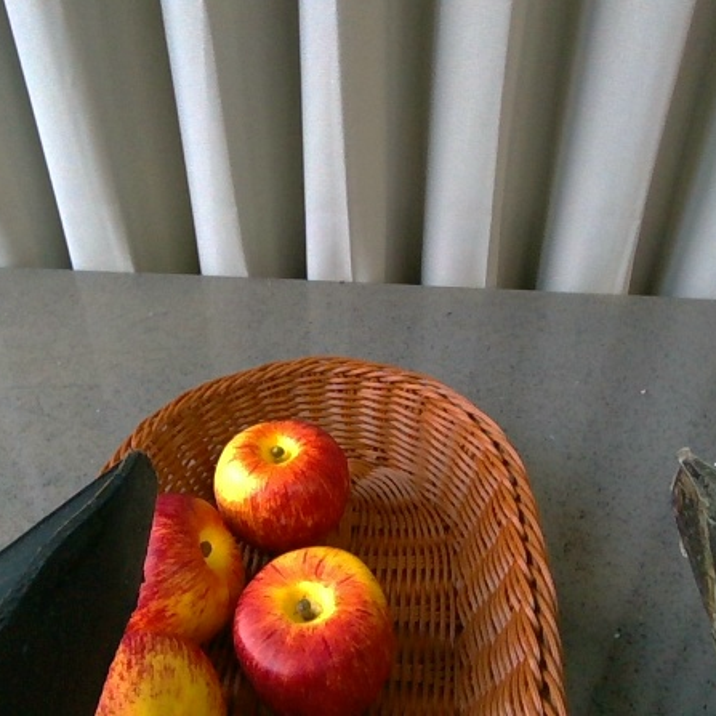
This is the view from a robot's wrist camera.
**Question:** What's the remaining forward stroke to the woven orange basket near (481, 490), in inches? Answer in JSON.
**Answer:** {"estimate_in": 7.5}

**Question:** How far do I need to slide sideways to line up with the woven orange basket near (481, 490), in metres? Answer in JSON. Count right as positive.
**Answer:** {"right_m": 0.066}

